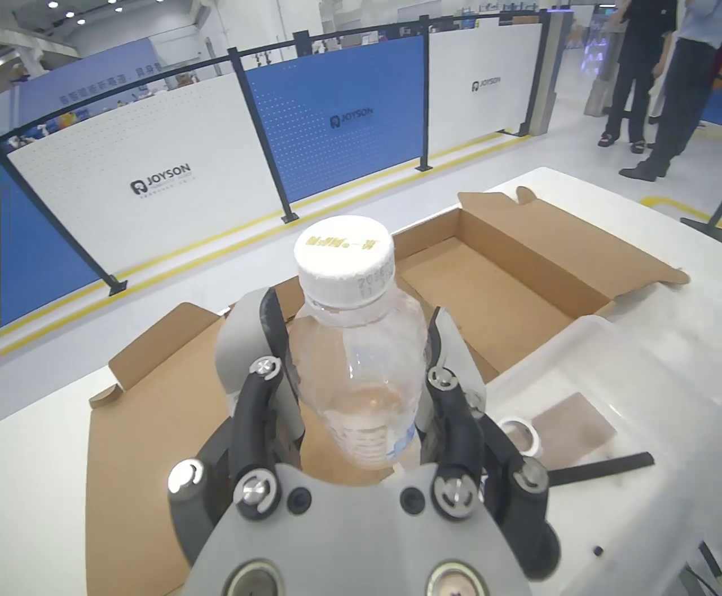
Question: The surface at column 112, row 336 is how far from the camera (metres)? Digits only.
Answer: 1.67

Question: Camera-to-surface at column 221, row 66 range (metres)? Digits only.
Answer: 1.67

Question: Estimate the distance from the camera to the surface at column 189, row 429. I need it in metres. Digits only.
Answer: 0.34

